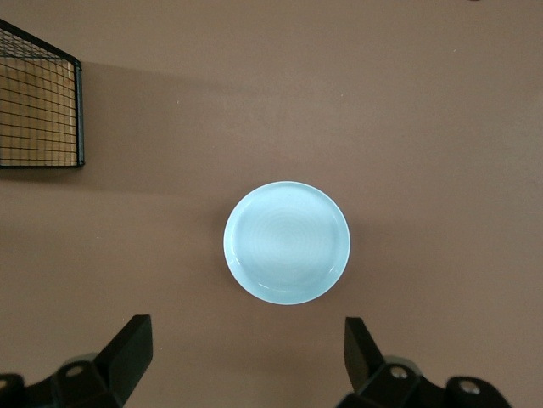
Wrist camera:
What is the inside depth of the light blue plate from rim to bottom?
around 18mm
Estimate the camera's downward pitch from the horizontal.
around 82 degrees
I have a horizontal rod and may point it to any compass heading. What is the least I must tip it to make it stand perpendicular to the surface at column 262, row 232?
around 88 degrees
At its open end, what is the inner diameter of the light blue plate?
around 170mm
